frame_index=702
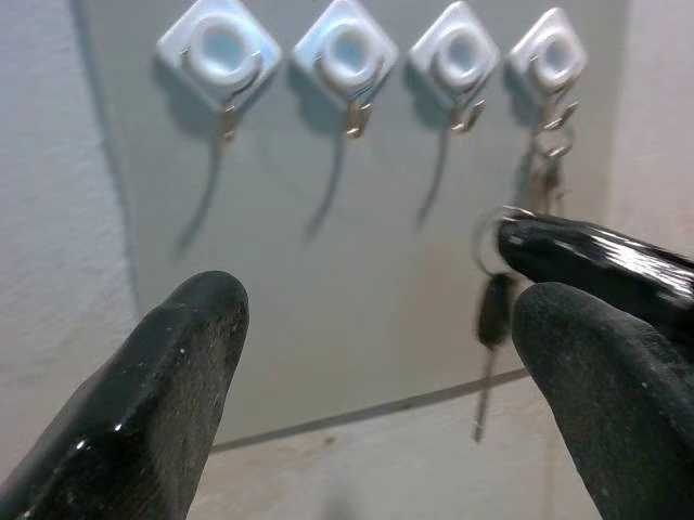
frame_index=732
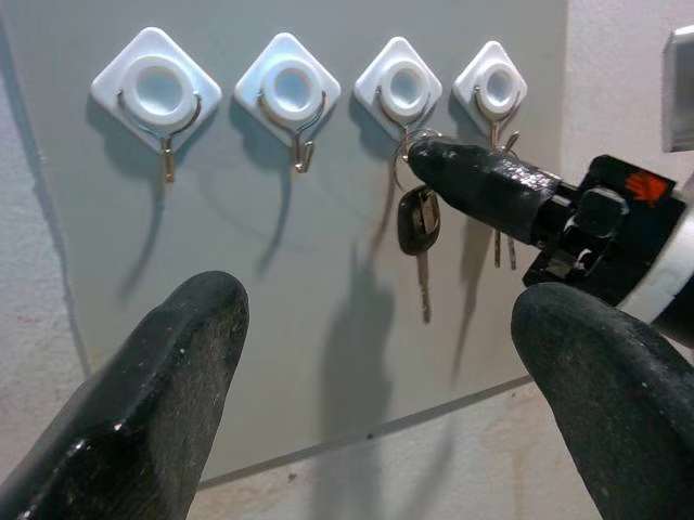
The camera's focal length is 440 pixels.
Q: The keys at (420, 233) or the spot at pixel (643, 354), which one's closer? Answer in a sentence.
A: The spot at pixel (643, 354) is nearer the lens.
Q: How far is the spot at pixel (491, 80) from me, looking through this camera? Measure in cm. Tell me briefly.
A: Estimated at 25.3 cm.
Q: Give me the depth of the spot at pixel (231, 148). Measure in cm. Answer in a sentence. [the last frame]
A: The camera is 21.0 cm from the spot at pixel (231, 148).
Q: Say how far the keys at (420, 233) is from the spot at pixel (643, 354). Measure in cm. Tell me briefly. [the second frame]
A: roughly 16.1 cm
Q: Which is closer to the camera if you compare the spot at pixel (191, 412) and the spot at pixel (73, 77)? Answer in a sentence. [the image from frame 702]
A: The spot at pixel (191, 412) is closer.
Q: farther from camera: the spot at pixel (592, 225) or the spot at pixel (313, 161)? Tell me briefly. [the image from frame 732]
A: Probably the spot at pixel (313, 161).
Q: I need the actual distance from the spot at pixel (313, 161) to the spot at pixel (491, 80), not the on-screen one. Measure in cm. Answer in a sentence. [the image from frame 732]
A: It's about 11.5 cm.
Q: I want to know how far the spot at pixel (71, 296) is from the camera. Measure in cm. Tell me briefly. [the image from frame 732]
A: Estimated at 19.7 cm.
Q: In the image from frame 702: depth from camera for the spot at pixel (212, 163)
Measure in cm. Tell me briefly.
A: Looks like 20.8 cm.
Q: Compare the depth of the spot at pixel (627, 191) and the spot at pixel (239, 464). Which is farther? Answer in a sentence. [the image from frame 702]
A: The spot at pixel (627, 191) is deeper.
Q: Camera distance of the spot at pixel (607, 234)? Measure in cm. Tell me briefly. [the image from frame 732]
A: About 15.5 cm.
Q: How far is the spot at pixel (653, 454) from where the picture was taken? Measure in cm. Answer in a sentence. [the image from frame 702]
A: It's roughly 6.1 cm from the lens.
